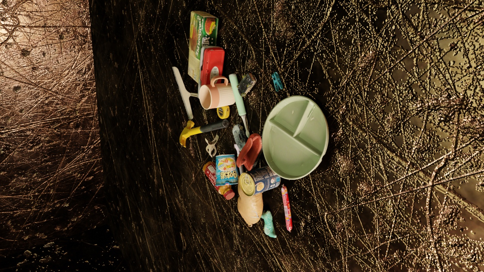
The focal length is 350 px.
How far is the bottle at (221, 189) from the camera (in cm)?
136.3
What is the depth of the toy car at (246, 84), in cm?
111.8
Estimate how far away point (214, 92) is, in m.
1.155
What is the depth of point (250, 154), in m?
1.106
